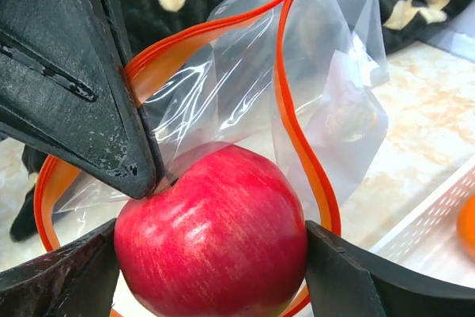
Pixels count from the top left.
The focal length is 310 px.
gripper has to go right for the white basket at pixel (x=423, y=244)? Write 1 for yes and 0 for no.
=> 1
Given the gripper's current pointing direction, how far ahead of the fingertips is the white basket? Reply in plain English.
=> In the gripper's forward direction, the gap from the tips to the white basket measures 2.6 in.
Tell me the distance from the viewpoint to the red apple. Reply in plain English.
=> From the viewpoint of this photo, the red apple is 3.9 in away.
